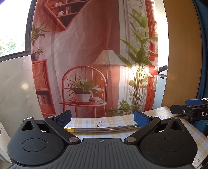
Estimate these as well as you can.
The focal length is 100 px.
Depth reading at the yellow checked cloth near column 108, row 123?
[A] 86.0 cm [B] 58.2 cm
Answer:
[B]
Relative to the camera, is the curved metal rod near column 104, row 129 farther off than the point at column 70, row 24?
[A] Yes [B] No
Answer:
[B]
What's the camera depth reading for the wooden panel near column 182, row 58?
[A] 27.9 cm [B] 54.1 cm
Answer:
[B]
Which is closer to the camera if you compare the point at column 171, row 96 and the point at column 37, row 135?
[A] the point at column 171, row 96 [B] the point at column 37, row 135
Answer:
[B]
